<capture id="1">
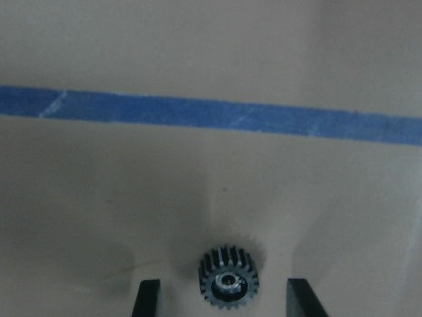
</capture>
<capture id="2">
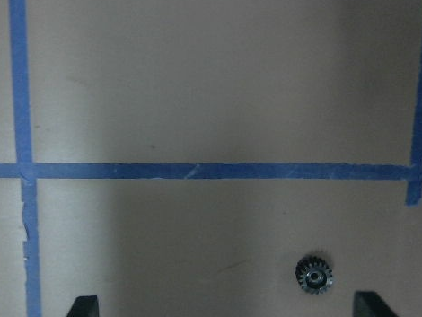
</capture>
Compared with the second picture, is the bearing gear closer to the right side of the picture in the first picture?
No
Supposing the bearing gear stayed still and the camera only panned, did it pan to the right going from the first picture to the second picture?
No
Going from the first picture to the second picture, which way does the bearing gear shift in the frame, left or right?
Right
